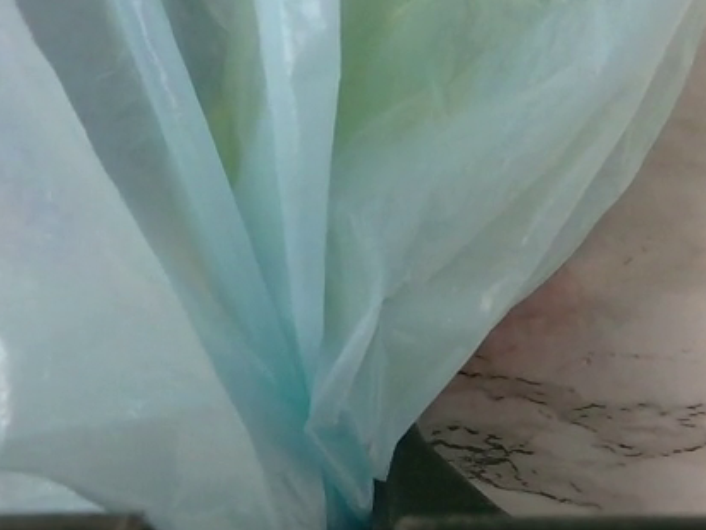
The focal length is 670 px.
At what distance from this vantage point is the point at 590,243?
0.120 m

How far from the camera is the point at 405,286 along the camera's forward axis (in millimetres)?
117

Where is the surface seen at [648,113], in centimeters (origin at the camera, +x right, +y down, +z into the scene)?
(4.8, -2.4, 10.8)

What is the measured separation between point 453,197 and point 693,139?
1.55 inches

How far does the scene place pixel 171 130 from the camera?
5.39 inches

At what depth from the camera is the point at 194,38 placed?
13.8 cm

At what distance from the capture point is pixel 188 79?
0.138m

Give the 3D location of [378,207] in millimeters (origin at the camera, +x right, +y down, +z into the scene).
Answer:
(5, -10, 118)

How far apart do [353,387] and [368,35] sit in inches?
2.41

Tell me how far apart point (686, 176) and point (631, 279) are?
2.0 centimetres

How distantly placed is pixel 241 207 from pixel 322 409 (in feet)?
0.151

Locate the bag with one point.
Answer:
(141, 209)

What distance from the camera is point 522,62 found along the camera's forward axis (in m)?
0.111

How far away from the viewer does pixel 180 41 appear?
0.454ft

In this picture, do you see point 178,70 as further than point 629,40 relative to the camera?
Yes

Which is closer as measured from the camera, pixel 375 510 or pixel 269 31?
pixel 375 510

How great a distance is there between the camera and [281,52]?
0.122 meters

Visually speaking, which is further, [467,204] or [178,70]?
[178,70]
